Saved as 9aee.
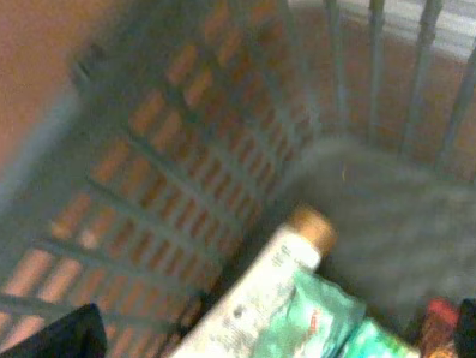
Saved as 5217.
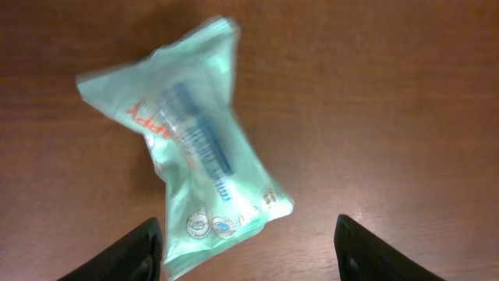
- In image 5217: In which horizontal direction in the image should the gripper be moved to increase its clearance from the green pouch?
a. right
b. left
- a
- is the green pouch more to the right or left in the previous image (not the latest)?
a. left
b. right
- b
